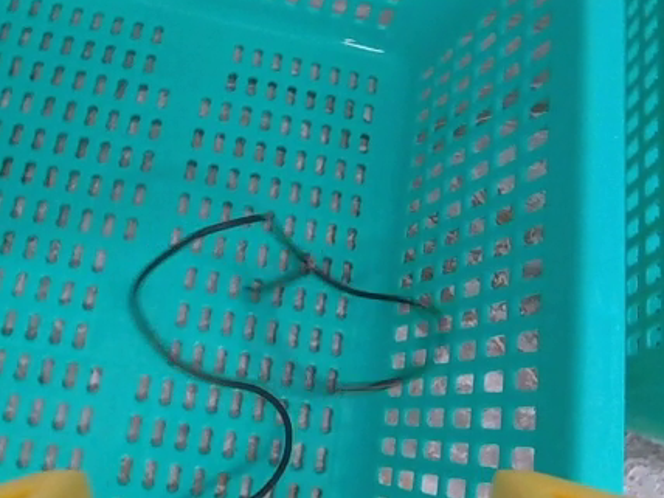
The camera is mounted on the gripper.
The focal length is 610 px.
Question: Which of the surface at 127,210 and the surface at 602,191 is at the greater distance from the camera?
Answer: The surface at 127,210, I'd say.

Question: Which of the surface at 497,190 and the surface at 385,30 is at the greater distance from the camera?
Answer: The surface at 385,30, I'd say.

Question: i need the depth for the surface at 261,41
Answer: Maybe 27.7 centimeters.

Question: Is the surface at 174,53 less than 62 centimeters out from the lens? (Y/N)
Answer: Y.

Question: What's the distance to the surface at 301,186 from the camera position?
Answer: Close to 26.1 centimeters.

